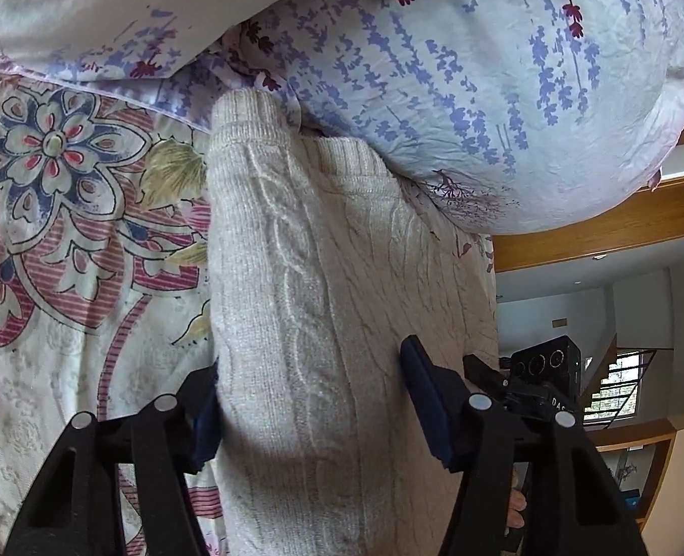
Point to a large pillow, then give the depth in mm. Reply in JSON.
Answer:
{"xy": [504, 79], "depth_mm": 111}

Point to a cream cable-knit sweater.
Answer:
[297, 290]

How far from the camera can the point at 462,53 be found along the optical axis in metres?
0.10

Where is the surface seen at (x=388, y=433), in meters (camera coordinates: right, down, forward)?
(0.016, 0.052, 0.094)

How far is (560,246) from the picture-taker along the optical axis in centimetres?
128.1

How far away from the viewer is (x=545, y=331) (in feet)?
12.17

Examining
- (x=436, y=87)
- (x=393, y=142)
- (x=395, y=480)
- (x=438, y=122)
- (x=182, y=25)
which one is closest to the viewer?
(x=182, y=25)

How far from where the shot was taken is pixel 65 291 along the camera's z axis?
0.217 ft

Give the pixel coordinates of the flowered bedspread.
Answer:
[40,219]

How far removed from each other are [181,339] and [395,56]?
145 mm

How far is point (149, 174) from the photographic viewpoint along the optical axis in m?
0.09

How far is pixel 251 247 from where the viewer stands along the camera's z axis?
0.09 metres

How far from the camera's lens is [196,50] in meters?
0.08

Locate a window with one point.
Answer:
(613, 387)

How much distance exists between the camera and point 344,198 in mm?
141

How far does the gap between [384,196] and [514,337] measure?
180.25 inches

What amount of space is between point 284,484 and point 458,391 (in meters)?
0.06

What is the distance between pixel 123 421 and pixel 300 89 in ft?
0.49

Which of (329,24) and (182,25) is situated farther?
(329,24)

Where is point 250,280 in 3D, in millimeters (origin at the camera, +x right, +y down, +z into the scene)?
(-27, 1, 88)

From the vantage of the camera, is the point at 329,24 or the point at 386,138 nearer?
the point at 329,24
